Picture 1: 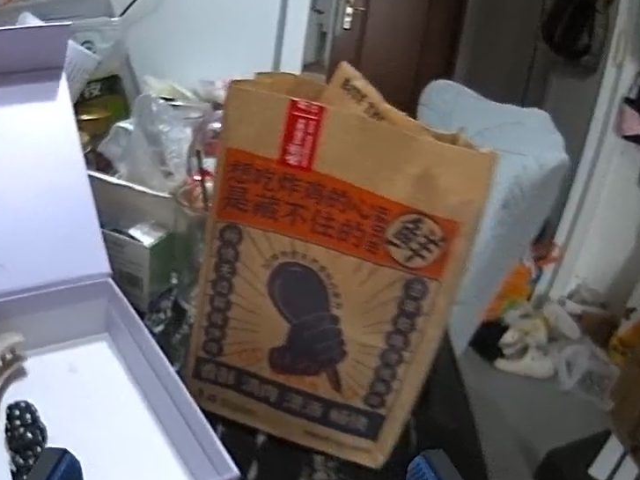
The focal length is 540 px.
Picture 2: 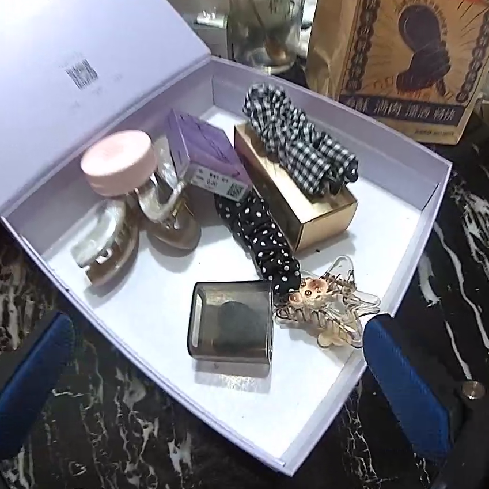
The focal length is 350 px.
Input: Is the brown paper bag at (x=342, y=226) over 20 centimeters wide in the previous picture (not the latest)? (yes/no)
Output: no
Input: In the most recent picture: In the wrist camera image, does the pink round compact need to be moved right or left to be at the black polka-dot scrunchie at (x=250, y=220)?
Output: right
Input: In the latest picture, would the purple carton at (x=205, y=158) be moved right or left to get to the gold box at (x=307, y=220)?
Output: right
